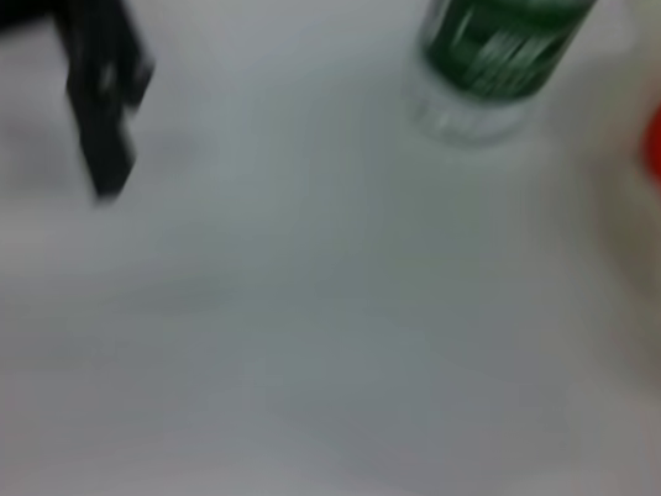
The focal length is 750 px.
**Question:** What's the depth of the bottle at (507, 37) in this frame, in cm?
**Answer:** about 27.9 cm

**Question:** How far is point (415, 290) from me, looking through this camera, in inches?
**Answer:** about 12.3 in

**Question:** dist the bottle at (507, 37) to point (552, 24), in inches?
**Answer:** about 0.7 in

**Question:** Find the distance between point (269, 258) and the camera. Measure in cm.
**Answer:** about 30.9 cm

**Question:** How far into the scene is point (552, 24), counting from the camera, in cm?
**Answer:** about 27.4 cm

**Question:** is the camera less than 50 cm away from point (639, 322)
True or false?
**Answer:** true

